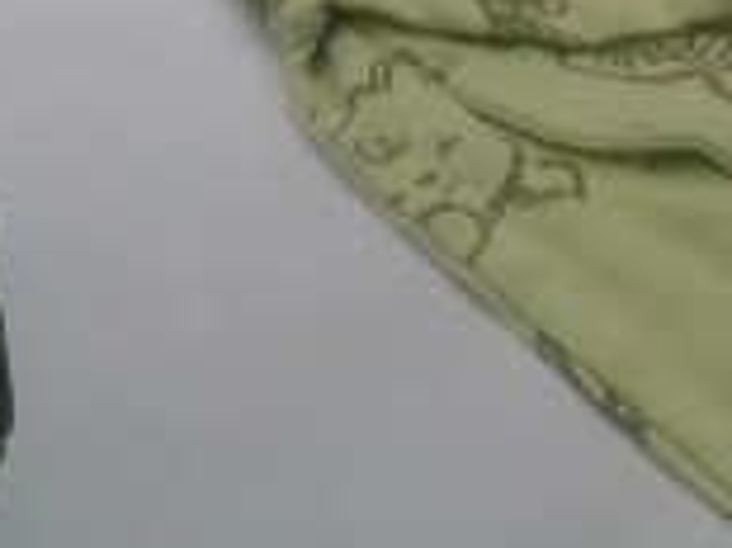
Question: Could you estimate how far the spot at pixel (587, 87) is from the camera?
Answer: 10.7 in

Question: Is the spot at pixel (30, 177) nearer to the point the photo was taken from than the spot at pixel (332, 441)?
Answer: No

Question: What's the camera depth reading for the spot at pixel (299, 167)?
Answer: 10.2 in

